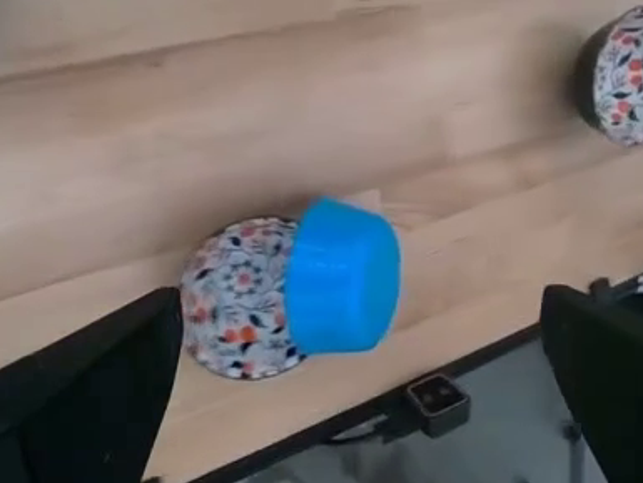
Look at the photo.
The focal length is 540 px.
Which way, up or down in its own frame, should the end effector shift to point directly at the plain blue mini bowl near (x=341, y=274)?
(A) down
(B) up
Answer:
(A) down
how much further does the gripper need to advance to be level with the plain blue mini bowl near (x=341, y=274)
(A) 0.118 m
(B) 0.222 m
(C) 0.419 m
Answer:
(B) 0.222 m
